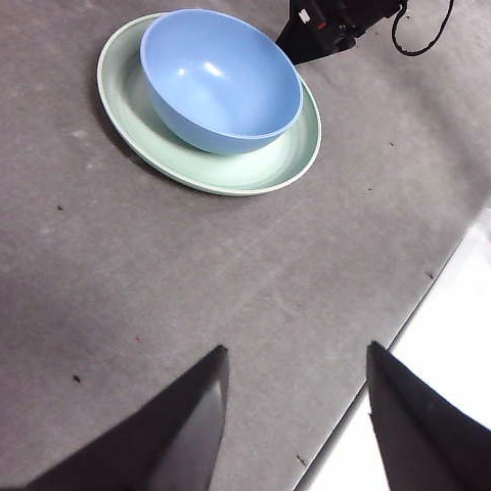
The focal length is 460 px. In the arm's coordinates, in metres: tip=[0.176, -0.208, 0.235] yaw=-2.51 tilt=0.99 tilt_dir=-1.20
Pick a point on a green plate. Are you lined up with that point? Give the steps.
Green plate: at (267, 169)
Spot straight below the gripper: (177, 471)
Gap right in the picture ≈ 0.044 m
Gap up in the picture ≈ 0.254 m
Picture right, in the arm's axes = (cos(yaw), sin(yaw)) = (cos(-2.51), sin(-2.51)) = (-0.807, -0.590)
Picture up, in the arm's axes = (-sin(yaw), cos(yaw)) = (0.590, -0.807)
Move = gap right × picture right + gap up × picture up = 0.044 × (-0.807, -0.590) + 0.254 × (0.590, -0.807) = (0.114, -0.231) m
Goal = tip + move = (0.176, -0.208) + (0.114, -0.231) = (0.290, -0.439) m
Distance to move = √(0.114² + (-0.231)²) = 0.258 m
Lined up (within 0.02 m)? 0.258 ≥ 0.02, so no
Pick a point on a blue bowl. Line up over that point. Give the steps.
Blue bowl: at (224, 87)
Spot straight below the gripper: (177, 471)
Gap right in the picture ≈ -0.005 m (measured parallel to the ground, though from here the point appears right of the landing spot)
Gap up in the picture ≈ 0.333 m
Picture right, in the arm's axes = (cos(yaw), sin(yaw)) = (cos(-2.51), sin(-2.51)) = (-0.807, -0.590)
Picture up, in the arm's axes = (-sin(yaw), cos(yaw)) = (0.590, -0.807)
Move = gap right × picture right + gap up × picture up = -0.005 × (-0.807, -0.590) + 0.333 × (0.590, -0.807) = (0.201, -0.266) m
Goal = tip + move = (0.176, -0.208) + (0.201, -0.266) = (0.377, -0.474) m
Distance to move = √(0.201² + (-0.266)²) = 0.333 m
Lined up already (within 0.02 m)? 0.333 ≥ 0.02, so no
